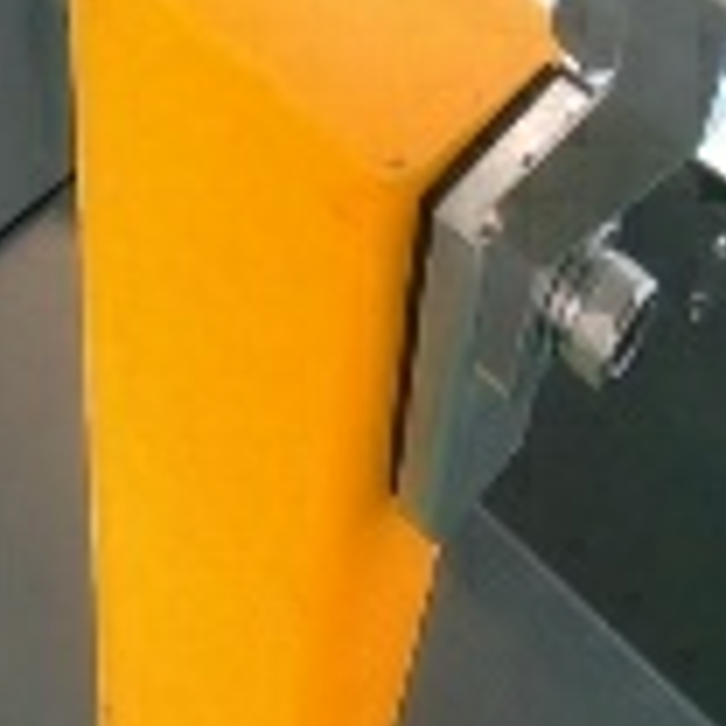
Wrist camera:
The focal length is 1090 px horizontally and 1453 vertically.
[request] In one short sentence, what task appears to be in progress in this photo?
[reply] The gripper appears to be grasping or making contact with an object.
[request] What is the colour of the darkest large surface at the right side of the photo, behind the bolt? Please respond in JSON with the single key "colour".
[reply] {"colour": "black"}
[request] distance camera the spot at (464,610)
[reply] Approximately 0.481 m
[request] Estimate how far from the lens the spot at (143,31) is.
[reply] Approximately 0.121 m
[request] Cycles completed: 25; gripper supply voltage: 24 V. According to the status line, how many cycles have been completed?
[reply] 25 cycles
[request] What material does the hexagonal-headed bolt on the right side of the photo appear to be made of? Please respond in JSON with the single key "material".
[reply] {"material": "metal"}
